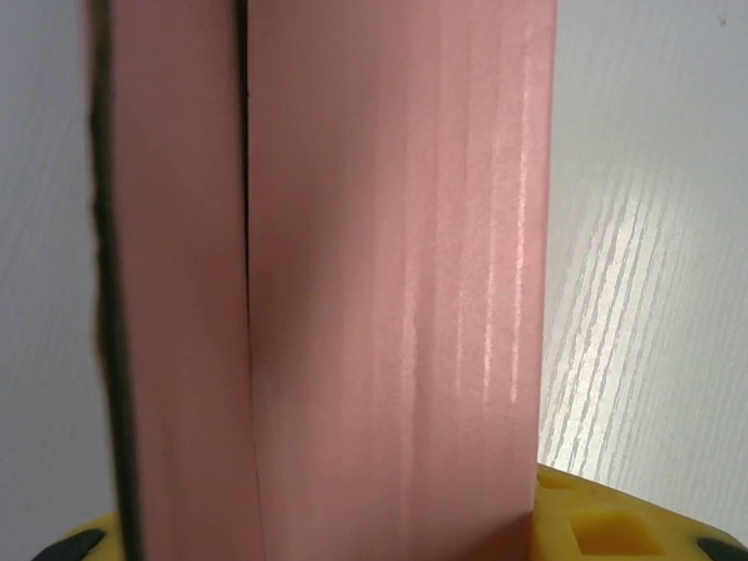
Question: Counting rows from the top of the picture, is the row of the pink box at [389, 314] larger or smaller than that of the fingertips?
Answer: Smaller

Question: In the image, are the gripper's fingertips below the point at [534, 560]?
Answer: No

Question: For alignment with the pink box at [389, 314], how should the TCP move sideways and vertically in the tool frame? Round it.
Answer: Left by 0 cm and up by 4 cm

